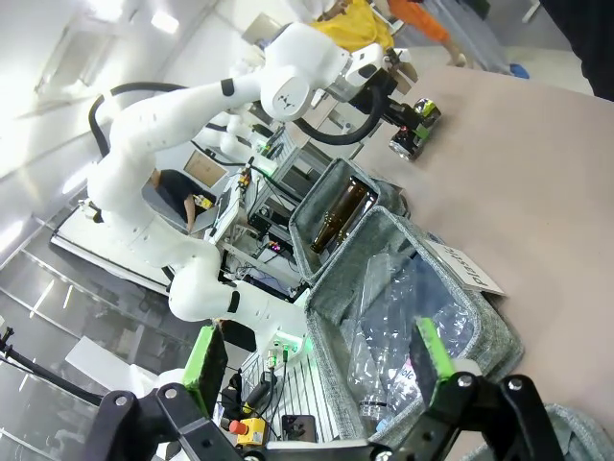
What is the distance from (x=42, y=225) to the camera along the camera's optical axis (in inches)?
111.11

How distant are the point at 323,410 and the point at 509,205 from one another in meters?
0.594

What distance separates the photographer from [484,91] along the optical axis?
0.593m

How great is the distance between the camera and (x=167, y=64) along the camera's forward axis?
4.269m

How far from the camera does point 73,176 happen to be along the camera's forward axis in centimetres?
333.6

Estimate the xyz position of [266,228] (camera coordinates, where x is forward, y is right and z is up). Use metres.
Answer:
(2.486, -0.291, 0.073)

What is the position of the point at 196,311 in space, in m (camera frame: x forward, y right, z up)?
(0.815, -0.271, -0.179)

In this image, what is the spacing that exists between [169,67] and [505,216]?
523.5 cm

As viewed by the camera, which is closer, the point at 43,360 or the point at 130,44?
the point at 43,360

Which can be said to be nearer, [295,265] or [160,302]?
[295,265]

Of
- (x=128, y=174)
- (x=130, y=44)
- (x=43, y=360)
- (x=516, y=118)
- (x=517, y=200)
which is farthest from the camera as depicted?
(x=130, y=44)

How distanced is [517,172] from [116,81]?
383.7cm

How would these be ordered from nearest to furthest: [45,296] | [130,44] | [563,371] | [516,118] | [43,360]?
[563,371] → [516,118] → [43,360] → [45,296] → [130,44]

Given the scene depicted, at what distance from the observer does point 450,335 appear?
406 mm

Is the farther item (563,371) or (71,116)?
(71,116)

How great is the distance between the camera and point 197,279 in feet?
2.610

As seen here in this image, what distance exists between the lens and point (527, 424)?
0.070 m

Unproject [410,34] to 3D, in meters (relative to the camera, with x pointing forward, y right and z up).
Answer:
(2.835, 0.979, 1.937)

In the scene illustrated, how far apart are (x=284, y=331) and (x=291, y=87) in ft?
2.038

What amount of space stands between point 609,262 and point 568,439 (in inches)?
7.30

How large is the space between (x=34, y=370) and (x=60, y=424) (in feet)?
8.067

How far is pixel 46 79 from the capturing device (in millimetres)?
1798

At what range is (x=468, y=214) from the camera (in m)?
0.496
